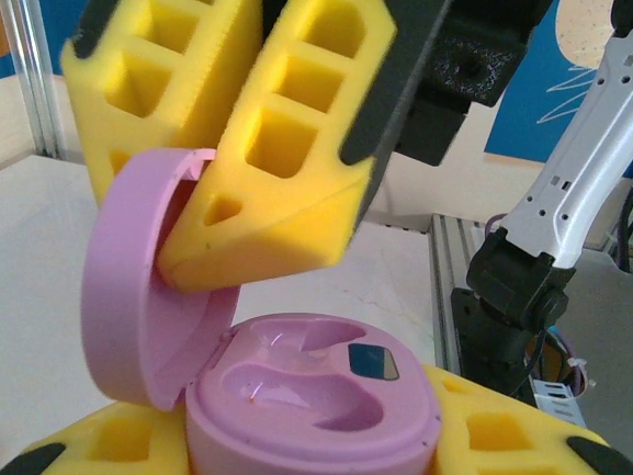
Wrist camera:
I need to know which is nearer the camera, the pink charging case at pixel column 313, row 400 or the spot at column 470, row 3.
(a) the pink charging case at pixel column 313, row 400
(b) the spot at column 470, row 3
(a) the pink charging case at pixel column 313, row 400
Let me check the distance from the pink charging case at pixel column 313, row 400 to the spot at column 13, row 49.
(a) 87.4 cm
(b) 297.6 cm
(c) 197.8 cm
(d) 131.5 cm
(a) 87.4 cm
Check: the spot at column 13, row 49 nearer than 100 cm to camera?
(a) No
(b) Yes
(b) Yes
